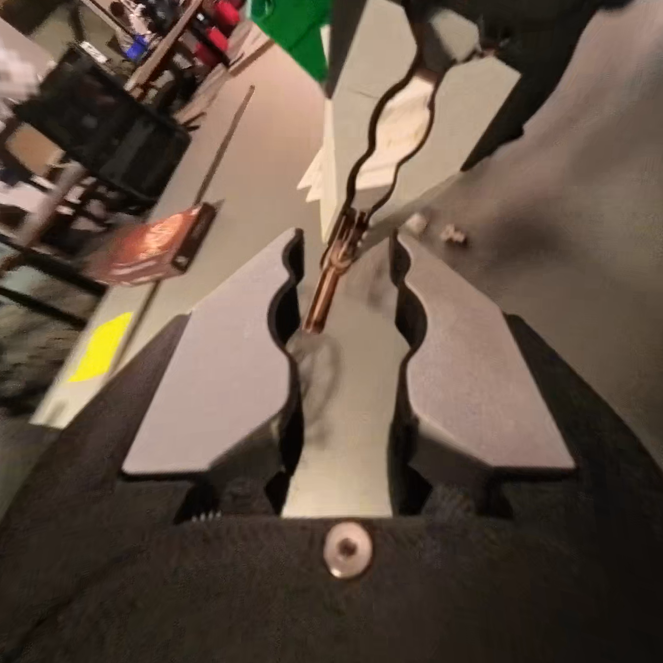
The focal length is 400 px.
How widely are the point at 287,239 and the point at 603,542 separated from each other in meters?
0.100

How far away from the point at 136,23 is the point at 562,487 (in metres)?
5.325

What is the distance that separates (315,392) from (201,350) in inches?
6.36

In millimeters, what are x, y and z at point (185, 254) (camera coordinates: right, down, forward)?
(-162, -91, 456)

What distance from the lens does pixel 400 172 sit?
0.529ft

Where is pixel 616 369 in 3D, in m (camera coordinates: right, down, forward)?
(0.106, 0.013, 0.147)

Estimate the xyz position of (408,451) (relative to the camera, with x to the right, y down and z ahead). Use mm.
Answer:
(15, 22, 81)

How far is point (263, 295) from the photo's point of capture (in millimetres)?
101

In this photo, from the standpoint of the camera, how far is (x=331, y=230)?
180 mm

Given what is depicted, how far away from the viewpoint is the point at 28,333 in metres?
4.182

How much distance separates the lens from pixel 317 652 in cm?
4.8

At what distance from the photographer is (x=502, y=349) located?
8.5 centimetres

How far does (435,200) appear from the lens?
9.60 inches

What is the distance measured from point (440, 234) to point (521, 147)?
0.068 m

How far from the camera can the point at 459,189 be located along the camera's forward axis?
23.4 cm

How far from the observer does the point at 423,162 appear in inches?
6.20
